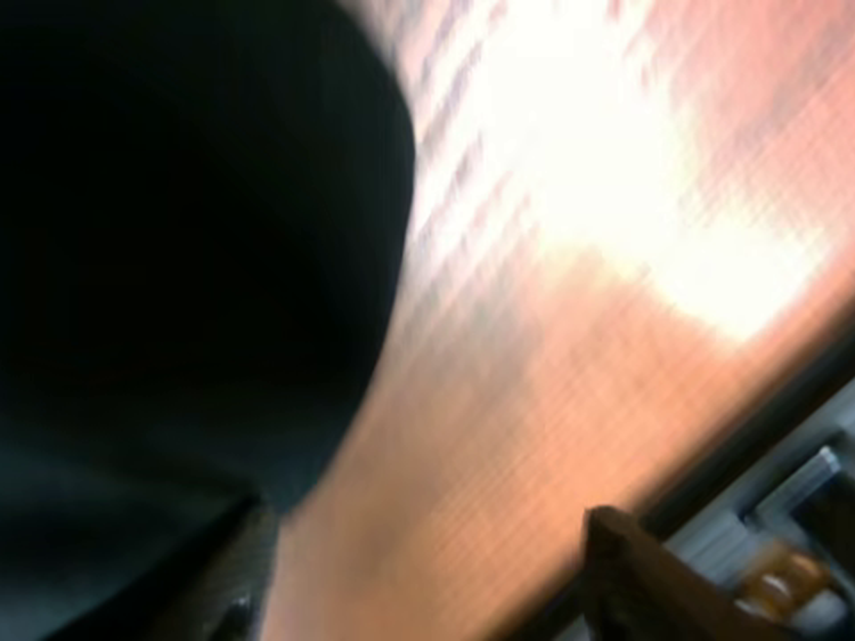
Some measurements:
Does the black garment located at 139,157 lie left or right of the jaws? I'd say left.
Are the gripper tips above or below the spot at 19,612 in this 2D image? The gripper tips appear above the spot at 19,612 in the 2D image.
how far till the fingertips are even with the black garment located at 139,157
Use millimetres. Around 20 mm forward.
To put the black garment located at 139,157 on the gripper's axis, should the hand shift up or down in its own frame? The gripper should go up.
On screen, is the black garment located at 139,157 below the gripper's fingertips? No.
